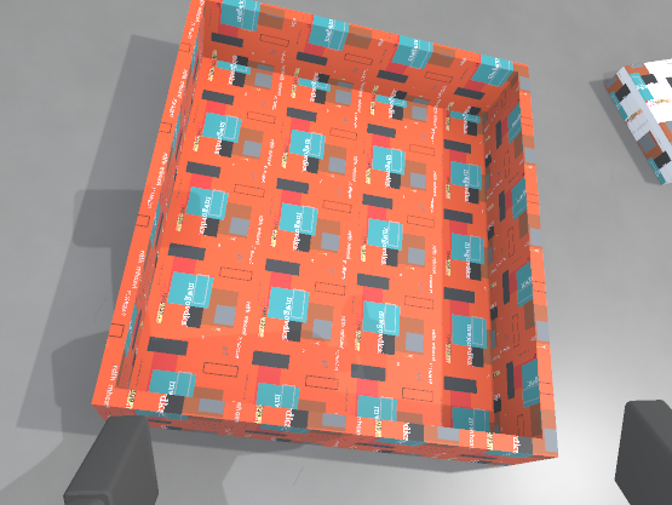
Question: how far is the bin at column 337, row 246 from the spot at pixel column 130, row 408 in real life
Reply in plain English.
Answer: approx 16.1cm

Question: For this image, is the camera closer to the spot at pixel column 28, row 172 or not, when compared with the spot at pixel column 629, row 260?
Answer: Yes

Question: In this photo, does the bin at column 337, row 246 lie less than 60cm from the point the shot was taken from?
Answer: Yes

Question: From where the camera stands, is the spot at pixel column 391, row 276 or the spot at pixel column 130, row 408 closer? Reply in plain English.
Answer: Going with the spot at pixel column 130, row 408.

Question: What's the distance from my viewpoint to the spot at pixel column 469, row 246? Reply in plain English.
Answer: Roughly 40.1cm from the viewpoint.

